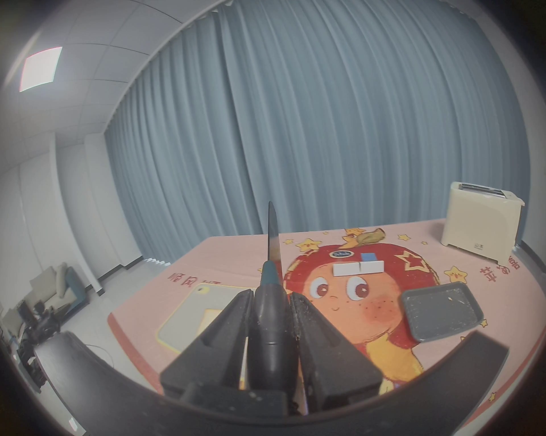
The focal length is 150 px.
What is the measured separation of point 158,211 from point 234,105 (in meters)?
1.631

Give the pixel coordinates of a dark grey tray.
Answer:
(441, 311)

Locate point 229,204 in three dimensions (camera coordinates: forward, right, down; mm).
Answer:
(1205, -364, -118)

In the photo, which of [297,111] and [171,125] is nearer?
[297,111]

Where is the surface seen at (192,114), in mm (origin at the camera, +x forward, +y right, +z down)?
(1025, -695, -902)

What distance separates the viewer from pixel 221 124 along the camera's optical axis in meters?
0.973

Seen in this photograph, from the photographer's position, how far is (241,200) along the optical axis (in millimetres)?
1159

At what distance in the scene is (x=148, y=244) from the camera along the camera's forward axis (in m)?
2.150

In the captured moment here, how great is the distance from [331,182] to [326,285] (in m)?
0.775

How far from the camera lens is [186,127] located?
3.578 feet

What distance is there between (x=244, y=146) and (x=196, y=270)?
2.778 ft

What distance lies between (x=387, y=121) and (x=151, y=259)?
3798 mm

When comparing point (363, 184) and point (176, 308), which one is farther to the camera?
point (363, 184)

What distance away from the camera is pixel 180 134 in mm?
1122

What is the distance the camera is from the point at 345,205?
0.932 m

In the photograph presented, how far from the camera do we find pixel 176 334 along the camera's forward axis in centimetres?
22.0

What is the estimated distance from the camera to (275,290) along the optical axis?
0.079 meters

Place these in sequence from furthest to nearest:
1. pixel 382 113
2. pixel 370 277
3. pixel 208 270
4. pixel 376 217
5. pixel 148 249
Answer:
pixel 148 249
pixel 376 217
pixel 382 113
pixel 208 270
pixel 370 277
